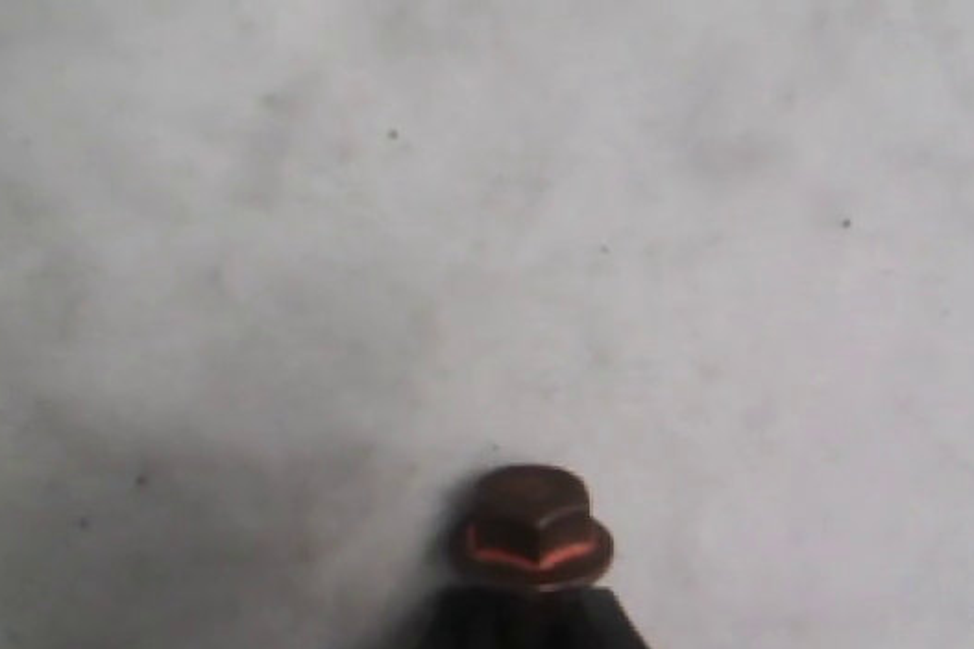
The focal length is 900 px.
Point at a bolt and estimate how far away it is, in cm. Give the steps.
Position in the image: (535, 527)
Edges: (453, 527), (607, 527)
Apparent size = 607 - 453 = 154 px
Real size: about 2.0 cm
Distance = focal length * real size / apparent size = 900 * 2.0 / 154 = 11.7 cm
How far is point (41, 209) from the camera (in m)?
0.094
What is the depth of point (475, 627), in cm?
10.2
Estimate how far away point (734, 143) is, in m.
0.122
